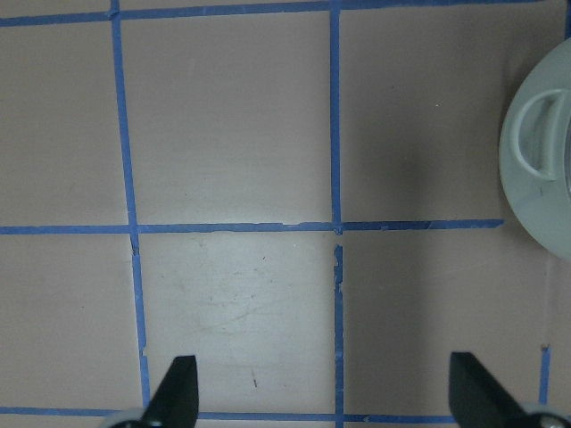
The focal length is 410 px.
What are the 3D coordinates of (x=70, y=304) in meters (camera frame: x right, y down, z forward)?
(-0.262, 0.107, 0.500)

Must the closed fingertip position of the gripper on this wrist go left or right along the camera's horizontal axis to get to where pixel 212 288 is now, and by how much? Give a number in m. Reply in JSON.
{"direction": "left", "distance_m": 0.100}

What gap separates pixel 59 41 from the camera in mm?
457

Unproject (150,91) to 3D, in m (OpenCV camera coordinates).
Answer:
(-0.153, -0.138, 0.459)

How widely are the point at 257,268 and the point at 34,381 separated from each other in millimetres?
321

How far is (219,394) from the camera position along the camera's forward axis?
50.3cm

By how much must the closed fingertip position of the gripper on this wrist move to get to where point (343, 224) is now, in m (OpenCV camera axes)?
(0.050, -0.048, 0.306)

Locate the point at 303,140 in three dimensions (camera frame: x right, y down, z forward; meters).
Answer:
(0.017, -0.083, 0.456)

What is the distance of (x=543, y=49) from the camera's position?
1.405 ft

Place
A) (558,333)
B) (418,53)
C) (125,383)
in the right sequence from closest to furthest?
1. (418,53)
2. (558,333)
3. (125,383)

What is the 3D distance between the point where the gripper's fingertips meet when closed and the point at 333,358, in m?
0.348

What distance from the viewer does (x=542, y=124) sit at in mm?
335

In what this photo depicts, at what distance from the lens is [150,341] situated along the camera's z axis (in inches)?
19.66

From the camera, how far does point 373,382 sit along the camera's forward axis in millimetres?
489

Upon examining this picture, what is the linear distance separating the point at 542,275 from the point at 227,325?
362 mm

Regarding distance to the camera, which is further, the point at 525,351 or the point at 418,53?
the point at 525,351

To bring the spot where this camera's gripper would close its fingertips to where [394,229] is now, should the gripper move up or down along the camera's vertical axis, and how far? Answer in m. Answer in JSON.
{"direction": "up", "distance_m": 0.042}

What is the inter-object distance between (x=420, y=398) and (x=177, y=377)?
43.9 cm

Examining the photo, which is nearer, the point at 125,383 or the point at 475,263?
the point at 475,263

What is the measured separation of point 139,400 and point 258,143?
13.72 inches

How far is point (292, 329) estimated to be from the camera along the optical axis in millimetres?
486

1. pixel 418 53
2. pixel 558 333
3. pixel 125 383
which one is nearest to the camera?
pixel 418 53

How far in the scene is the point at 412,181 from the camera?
455mm

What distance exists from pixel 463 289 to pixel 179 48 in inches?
16.27

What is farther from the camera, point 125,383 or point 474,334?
point 125,383

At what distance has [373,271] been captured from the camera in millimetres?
471

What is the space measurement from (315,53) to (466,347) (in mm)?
372
